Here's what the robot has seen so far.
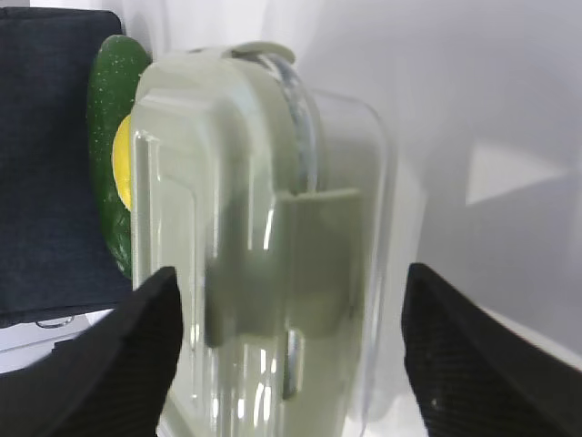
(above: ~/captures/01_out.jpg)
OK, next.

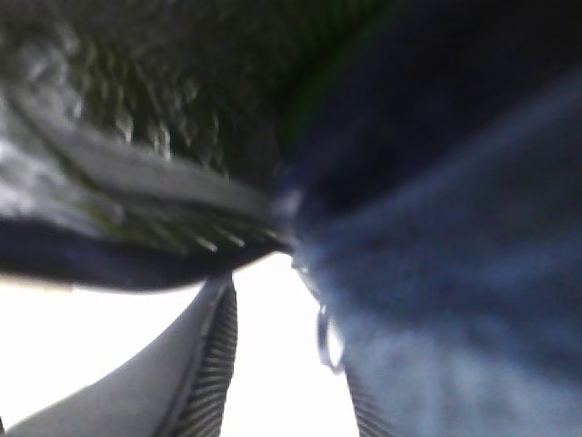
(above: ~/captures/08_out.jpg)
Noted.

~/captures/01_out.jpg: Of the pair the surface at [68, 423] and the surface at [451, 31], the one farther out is the surface at [451, 31].
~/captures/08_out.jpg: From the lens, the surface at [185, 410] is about six centimetres away.
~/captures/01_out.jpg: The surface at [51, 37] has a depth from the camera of thirty-three centimetres.
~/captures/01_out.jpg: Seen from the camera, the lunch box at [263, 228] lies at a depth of eleven centimetres.
